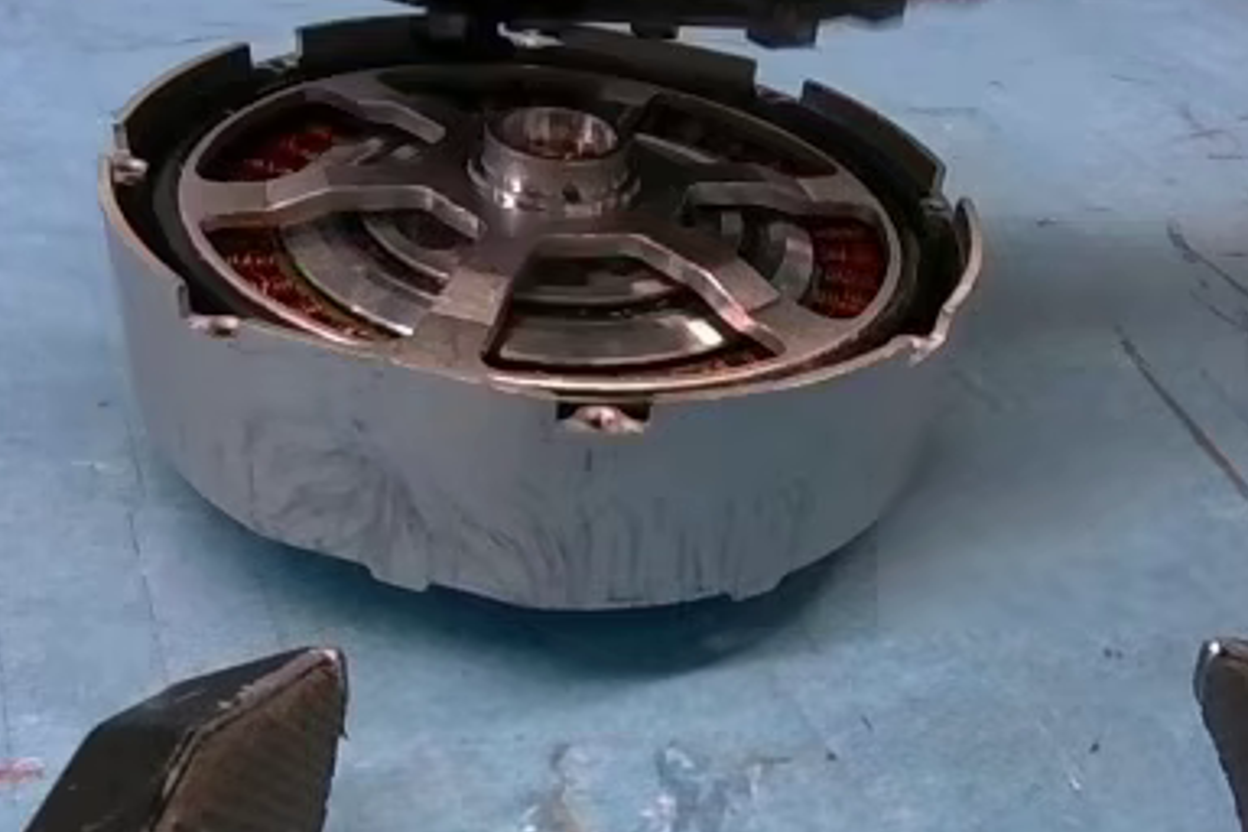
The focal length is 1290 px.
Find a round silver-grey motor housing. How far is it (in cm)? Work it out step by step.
Location: (573, 316)
Endpoints: (113, 248), (938, 378)
Size in the image = √((938 - 113)² + (378 - 248)²) = 835 px
Actual size ≈ 8.3 cm
Depth = focal length × actual size / size in the image = 1290 × 8.3 / 835 = 12.8 cm
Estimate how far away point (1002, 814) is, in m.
0.125
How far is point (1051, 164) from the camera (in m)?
0.251
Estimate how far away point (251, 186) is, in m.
0.137
